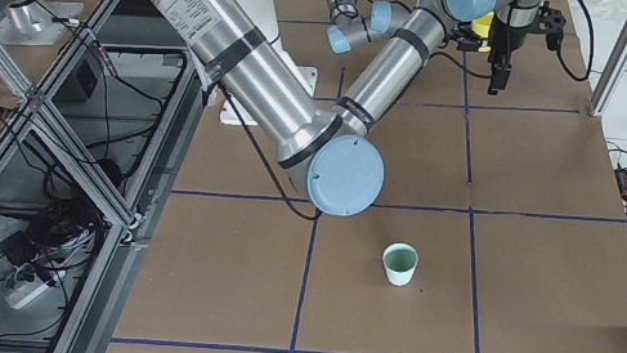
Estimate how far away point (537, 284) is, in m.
1.12
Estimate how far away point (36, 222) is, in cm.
202.3
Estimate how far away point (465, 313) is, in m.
1.07
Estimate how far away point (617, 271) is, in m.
1.14
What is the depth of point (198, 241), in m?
1.18
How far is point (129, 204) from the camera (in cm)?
213.6
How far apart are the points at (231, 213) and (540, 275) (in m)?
0.79
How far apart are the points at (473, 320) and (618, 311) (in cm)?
33.3
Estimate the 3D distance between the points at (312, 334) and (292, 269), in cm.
17.0
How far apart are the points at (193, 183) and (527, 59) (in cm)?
113.3
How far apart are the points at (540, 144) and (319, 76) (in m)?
0.72
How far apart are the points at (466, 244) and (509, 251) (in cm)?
10.4
